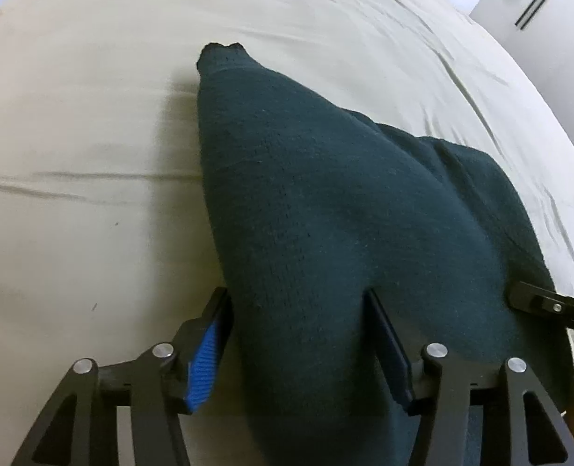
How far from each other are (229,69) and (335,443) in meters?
0.184

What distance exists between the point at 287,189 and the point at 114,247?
0.082m

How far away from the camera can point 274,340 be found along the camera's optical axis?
0.302ft

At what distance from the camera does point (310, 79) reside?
212mm

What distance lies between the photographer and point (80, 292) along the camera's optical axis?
102 millimetres

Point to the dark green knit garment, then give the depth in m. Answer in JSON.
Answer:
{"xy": [330, 207], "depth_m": 0.116}

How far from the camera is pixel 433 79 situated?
11.64 inches

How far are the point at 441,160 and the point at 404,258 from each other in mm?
98

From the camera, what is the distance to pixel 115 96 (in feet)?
0.493

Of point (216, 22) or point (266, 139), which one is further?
point (216, 22)

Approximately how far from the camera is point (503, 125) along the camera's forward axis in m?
0.316

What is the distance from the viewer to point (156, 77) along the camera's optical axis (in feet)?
0.548

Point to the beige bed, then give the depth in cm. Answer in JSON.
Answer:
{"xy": [73, 153], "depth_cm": 12.6}

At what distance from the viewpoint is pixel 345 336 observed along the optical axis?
0.097 m

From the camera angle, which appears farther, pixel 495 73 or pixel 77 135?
pixel 495 73

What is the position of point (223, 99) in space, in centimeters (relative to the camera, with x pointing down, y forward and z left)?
(-6.6, 13.3, 3.3)

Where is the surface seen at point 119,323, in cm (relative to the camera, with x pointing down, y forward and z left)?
(3.8, 10.3, 7.0)

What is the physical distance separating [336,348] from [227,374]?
0.048 m

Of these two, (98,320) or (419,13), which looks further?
(419,13)
